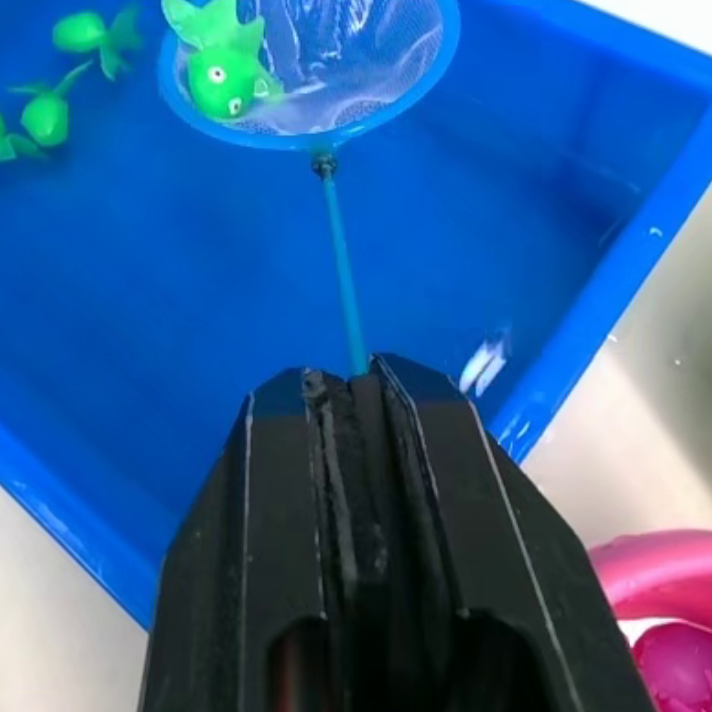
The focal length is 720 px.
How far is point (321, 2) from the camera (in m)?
0.184
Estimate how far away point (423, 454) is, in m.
0.067
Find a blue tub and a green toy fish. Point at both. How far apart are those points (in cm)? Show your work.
Blue tub: at (81, 308), depth ~ 24.3 cm
Green toy fish: at (227, 75), depth ~ 18.9 cm
Offset across the image ~ 8.2 cm
Depth offset = 24.3 - 18.9 = 5.4 cm
Total distance = sqrt(offset across the image**2 + depth offset**2) = sqrt(8.2**2 + 5.4**2) = 9.8 cm
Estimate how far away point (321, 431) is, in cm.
7.2
